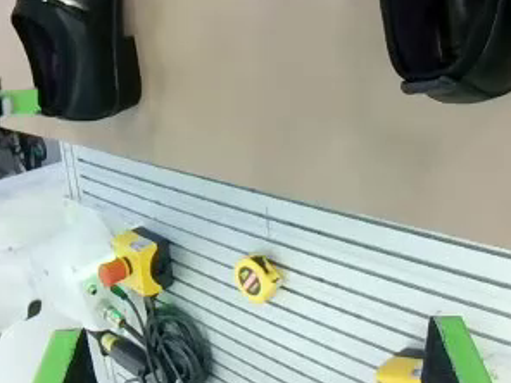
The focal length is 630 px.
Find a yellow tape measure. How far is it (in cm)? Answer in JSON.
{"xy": [254, 275], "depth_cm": 76.7}
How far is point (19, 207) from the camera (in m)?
2.113
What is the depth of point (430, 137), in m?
0.395
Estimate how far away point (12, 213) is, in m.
2.093
